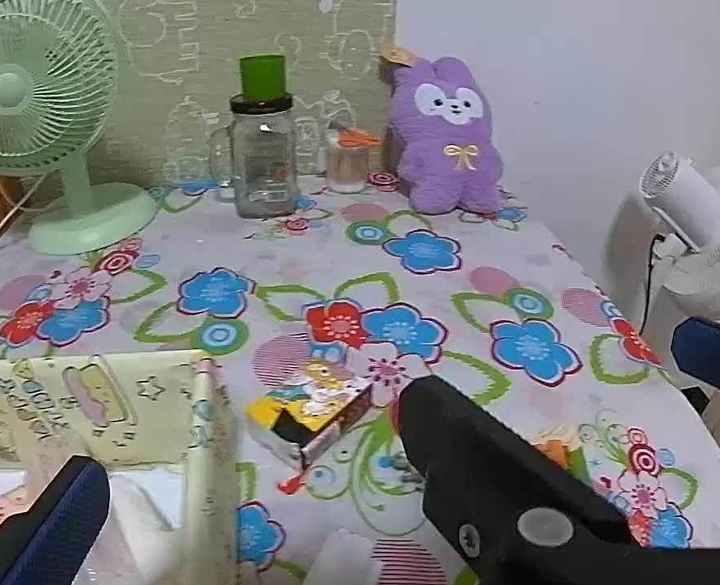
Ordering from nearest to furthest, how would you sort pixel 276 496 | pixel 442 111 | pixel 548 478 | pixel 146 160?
pixel 548 478, pixel 276 496, pixel 442 111, pixel 146 160

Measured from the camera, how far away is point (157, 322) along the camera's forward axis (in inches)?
16.18

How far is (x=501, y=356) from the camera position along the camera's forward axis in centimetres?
39.3

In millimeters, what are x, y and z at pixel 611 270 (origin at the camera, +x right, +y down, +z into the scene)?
(507, -49, 915)

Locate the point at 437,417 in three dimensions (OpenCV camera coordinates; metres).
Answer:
(0.014, 0.022, 0.088)

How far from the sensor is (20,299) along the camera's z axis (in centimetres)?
43.1

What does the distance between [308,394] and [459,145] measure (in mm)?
396

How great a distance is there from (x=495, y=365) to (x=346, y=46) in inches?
18.50

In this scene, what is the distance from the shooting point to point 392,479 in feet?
0.960

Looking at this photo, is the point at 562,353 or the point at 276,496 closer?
the point at 276,496

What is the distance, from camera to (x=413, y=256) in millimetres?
517

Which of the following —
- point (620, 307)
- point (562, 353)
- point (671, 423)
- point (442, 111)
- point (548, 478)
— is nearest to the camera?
point (548, 478)

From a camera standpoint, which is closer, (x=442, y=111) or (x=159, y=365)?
(x=159, y=365)

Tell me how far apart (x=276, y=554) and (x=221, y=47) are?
598 millimetres

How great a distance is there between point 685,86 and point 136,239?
3.073ft

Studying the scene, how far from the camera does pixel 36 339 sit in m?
0.382

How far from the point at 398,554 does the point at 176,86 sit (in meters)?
0.616

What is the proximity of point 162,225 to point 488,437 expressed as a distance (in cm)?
56.0

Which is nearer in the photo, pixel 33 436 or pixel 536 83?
pixel 33 436

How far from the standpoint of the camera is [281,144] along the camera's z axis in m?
0.541

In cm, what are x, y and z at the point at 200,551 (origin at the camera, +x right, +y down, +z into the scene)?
(-5.4, 9.1, 15.1)

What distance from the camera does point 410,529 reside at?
0.864ft

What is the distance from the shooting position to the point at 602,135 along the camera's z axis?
0.752 m
